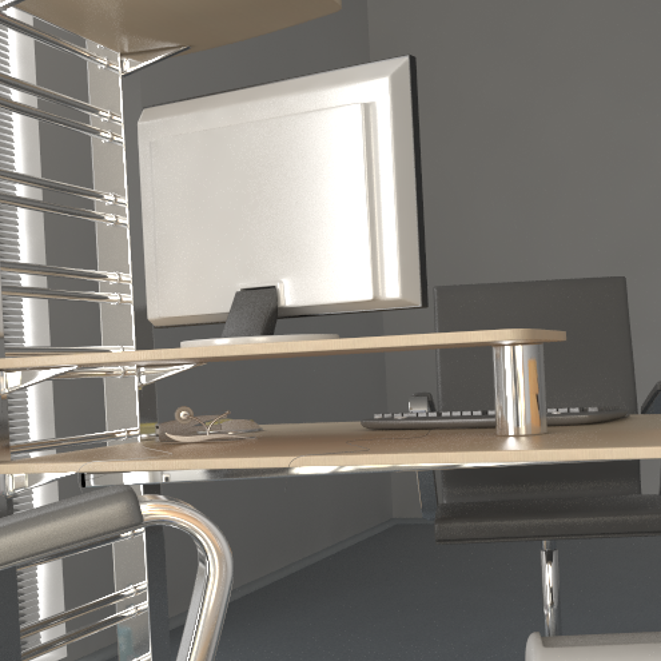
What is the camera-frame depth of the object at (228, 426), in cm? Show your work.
Edge pixels: (197, 426), (260, 426)
True span across the line of sight: about 12.8 cm
Span in the image = 260 - 197 = 63 px
Focal length: about 1180 px
Distance = focal length * true span / span in the image = 1180 * 12.8 / 63 = 239.7 cm
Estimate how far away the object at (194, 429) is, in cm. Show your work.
Edge pixels: (156, 429), (229, 418)
True span across the line of sight: about 13.6 cm
Span in the image = sqrt((229 - 156)^2 + (429 - 418)^2) = 74 px
Distance = focal length * true span / span in the image = 1180 * 13.6 / 74 = 216.9 cm
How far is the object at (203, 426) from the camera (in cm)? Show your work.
Edge pixels: (158, 426), (260, 427)
True span across the line of sight: about 18.1 cm
Span in the image = sqrt((260 - 158)^2 + (427 - 426)^2) = 102 px
Distance = focal length * true span / span in the image = 1180 * 18.1 / 102 = 209.4 cm
